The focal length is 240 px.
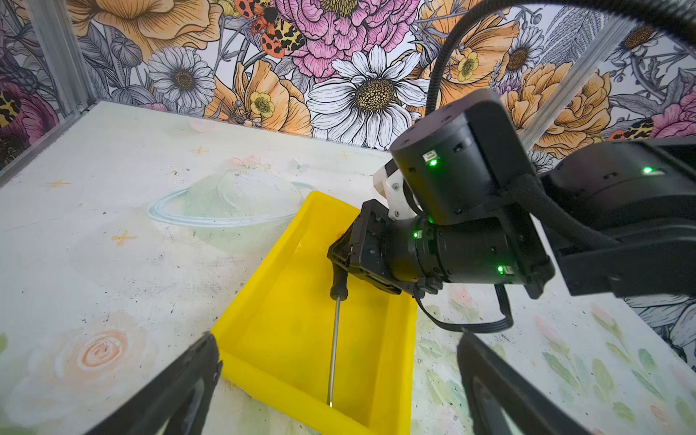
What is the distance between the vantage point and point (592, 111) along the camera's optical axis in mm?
665

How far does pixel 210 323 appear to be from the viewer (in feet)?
0.897

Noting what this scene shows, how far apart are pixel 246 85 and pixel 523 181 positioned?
0.595m

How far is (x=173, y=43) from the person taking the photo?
496 mm

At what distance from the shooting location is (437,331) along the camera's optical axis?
1.150ft

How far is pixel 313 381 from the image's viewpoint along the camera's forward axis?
10.28 inches

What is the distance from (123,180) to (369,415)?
45.3cm

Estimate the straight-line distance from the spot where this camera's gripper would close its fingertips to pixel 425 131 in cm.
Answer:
12.2

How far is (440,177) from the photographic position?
14.7 cm

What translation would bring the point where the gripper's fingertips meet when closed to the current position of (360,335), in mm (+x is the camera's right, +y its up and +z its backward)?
(27, -99, -218)

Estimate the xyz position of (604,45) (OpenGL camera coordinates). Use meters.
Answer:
(0.689, 0.398, -0.635)

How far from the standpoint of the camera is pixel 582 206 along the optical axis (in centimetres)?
13.5

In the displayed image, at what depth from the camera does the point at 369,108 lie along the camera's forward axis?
65.7 centimetres

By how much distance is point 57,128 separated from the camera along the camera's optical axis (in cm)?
46.2

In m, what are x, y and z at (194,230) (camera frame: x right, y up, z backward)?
(-0.208, -0.027, -0.350)

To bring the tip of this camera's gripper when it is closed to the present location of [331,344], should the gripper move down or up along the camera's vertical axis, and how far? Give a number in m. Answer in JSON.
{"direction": "down", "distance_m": 0.100}

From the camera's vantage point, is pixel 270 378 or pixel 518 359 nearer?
pixel 270 378

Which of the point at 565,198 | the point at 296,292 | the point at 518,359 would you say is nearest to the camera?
the point at 565,198

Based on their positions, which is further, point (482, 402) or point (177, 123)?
point (177, 123)

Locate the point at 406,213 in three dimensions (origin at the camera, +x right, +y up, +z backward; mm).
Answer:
(65, -3, -239)

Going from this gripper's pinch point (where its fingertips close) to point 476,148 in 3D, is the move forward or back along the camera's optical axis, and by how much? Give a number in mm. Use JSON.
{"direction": "forward", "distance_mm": 45}

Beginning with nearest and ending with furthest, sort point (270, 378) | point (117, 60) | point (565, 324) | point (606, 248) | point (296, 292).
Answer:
1. point (606, 248)
2. point (270, 378)
3. point (296, 292)
4. point (565, 324)
5. point (117, 60)

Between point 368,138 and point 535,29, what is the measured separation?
47.3cm

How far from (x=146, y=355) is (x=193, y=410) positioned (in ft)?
0.729

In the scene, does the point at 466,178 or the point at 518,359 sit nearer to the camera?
the point at 466,178

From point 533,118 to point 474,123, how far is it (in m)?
0.869

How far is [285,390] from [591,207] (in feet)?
0.754
